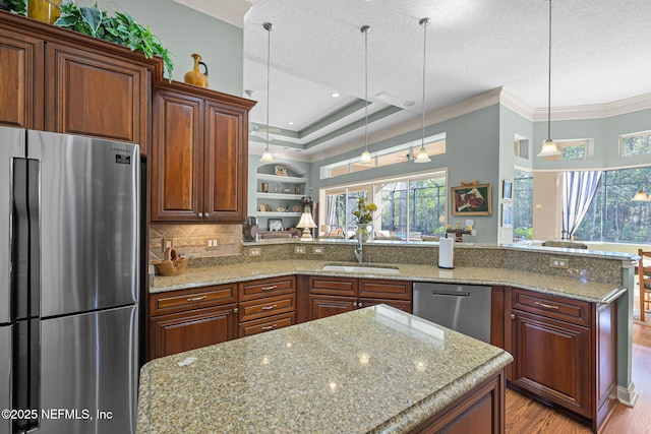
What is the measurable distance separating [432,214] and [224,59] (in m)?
4.45

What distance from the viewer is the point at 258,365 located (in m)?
0.91

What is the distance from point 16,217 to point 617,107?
7332mm

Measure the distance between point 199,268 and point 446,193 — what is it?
13.5 ft

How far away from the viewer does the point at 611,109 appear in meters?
4.78

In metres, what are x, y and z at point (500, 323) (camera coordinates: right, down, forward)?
(1.39, 0.84, 2.26)

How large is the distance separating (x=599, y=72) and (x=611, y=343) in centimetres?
355

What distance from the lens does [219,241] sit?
283 centimetres

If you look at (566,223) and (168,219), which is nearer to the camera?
(168,219)

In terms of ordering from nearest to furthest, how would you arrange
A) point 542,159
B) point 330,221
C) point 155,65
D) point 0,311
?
point 0,311, point 155,65, point 542,159, point 330,221

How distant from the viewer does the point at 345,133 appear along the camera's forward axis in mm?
6523

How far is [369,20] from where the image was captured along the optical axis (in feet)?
9.32

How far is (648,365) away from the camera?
2.71 meters

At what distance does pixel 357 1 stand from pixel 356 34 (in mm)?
455

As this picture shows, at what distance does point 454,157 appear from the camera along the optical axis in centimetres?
488

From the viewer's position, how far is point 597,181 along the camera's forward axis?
18.1 ft

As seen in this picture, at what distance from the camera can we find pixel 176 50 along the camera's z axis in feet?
8.62

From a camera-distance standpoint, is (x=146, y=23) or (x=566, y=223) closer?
(x=146, y=23)

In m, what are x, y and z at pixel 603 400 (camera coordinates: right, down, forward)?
(1.92, 1.27, 1.97)

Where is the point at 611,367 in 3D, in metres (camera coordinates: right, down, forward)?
(2.13, 1.12, 2.13)

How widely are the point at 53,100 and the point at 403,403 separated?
2.26 meters

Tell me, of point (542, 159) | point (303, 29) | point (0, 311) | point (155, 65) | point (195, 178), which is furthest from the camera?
point (542, 159)
